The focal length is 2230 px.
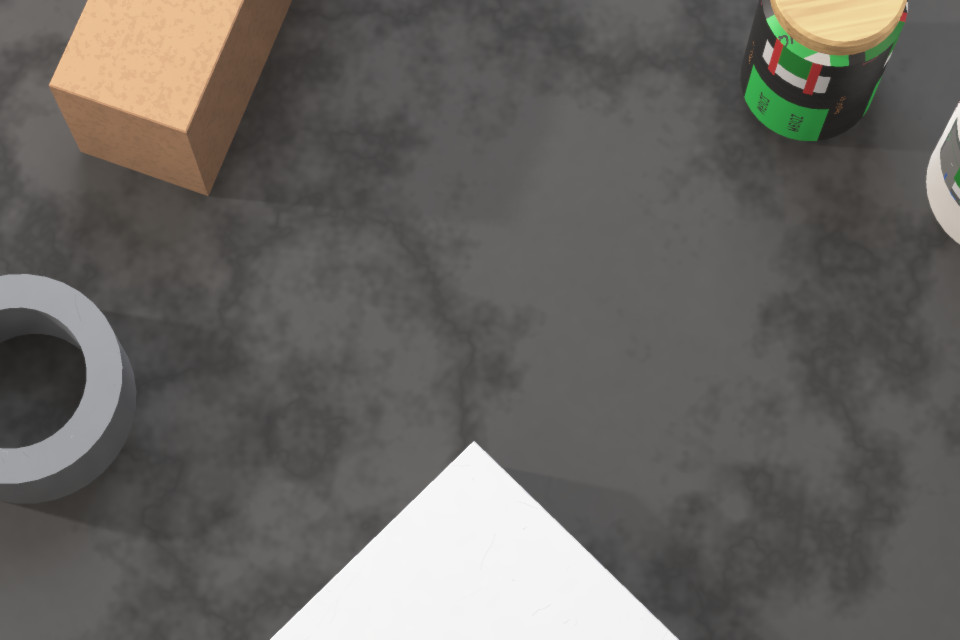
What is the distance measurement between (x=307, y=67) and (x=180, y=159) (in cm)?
10.8

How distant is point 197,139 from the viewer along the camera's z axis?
1.170 metres

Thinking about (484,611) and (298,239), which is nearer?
(484,611)

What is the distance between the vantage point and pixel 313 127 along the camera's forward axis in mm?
1246

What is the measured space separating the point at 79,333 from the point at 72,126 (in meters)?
0.120

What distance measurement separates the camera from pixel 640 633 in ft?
3.662

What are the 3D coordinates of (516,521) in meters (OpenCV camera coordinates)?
(0.019, 0.103, 1.133)

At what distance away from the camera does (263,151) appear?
1.242m

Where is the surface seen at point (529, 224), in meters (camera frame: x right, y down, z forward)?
(0.027, -0.053, 1.229)

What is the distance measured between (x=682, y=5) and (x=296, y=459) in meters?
0.340

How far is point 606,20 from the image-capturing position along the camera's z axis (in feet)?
4.148

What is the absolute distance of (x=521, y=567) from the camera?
44.34 inches

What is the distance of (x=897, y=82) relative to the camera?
125.3 cm

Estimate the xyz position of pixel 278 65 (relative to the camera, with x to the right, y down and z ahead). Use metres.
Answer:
(-0.114, -0.144, 1.257)

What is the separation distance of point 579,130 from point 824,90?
0.485 feet

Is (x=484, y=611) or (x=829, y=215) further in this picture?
(x=829, y=215)

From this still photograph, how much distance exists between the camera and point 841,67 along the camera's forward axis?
1138 millimetres

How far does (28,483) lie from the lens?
1.142 meters

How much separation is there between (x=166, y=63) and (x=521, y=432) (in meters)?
0.270

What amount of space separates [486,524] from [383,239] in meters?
0.185
